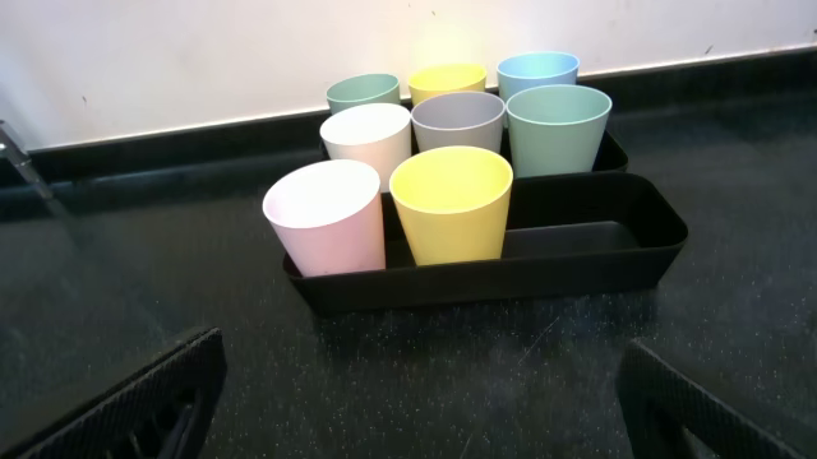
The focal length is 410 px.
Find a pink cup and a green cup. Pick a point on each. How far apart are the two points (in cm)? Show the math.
Pink cup: pixel (322, 202), depth ≈ 31.2 cm
Green cup: pixel (559, 112), depth ≈ 37.1 cm
Gap in the image plane ≈ 21.9 cm
Depth gap = 37.1 − 31.2 = 5.9 cm
Total distance = √(gap in the image plane² + depth gap²) = √(21.9² + 5.9²) = 22.7 cm
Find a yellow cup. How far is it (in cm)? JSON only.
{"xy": [449, 184], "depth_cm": 32.0}
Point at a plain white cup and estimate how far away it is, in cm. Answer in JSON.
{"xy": [384, 119], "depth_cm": 37.8}
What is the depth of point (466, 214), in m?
0.248
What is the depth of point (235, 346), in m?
0.292
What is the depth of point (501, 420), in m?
0.225
